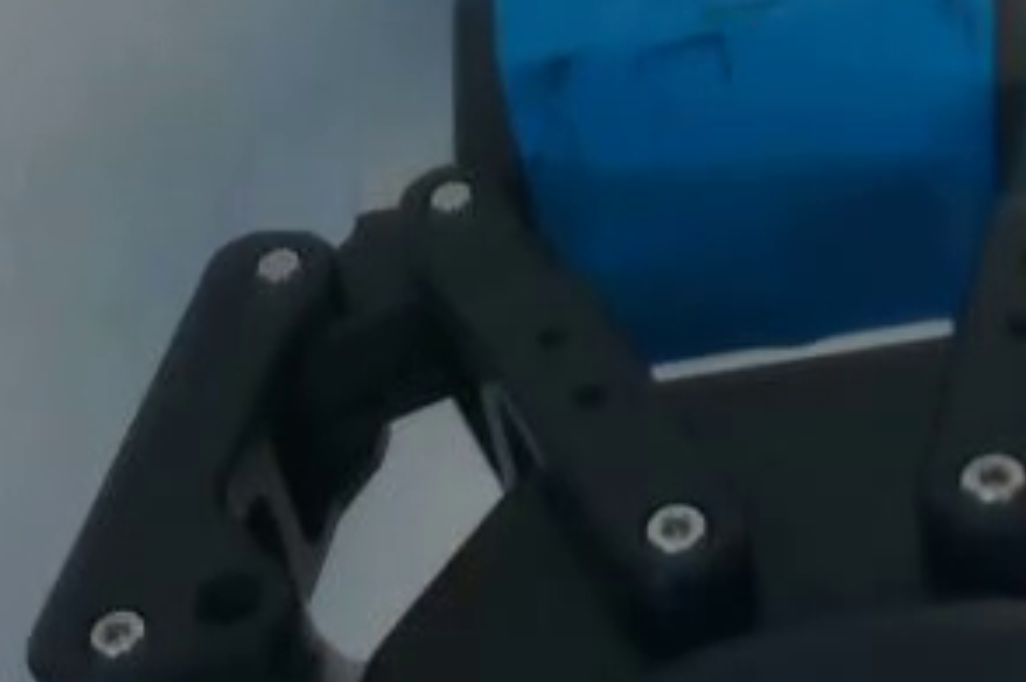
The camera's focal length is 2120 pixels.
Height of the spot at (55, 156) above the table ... 0 millimeters
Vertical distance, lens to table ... 256 millimeters
